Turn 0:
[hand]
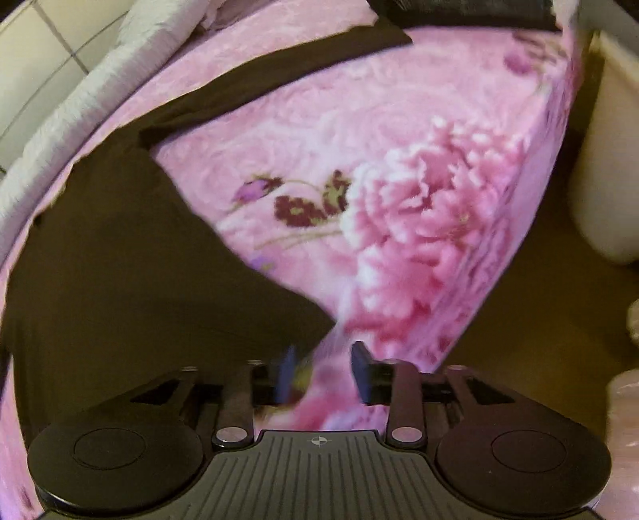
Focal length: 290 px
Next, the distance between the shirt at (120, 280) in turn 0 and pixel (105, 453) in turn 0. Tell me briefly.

My estimate is 274 mm.

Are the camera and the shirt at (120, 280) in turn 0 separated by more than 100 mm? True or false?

True

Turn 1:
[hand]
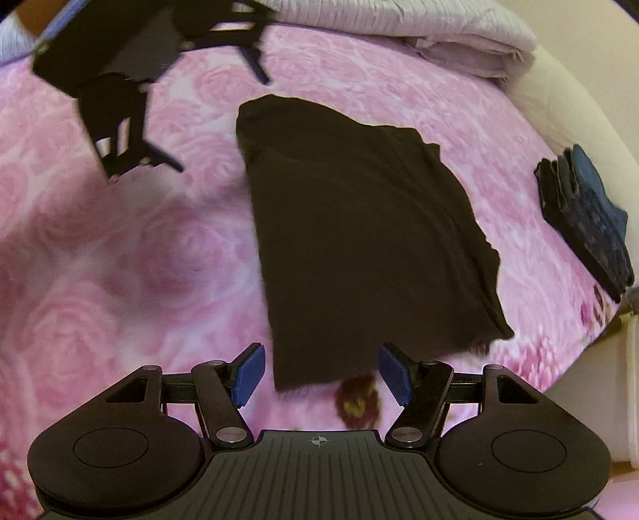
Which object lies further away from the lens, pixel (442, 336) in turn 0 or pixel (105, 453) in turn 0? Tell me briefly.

Pixel (442, 336) in turn 0, it's more distant.

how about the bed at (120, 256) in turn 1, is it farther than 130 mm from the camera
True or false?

True

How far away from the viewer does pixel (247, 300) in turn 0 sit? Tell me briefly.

Close to 203 mm.

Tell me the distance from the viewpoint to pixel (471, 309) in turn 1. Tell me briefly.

Somewhere near 237 mm.

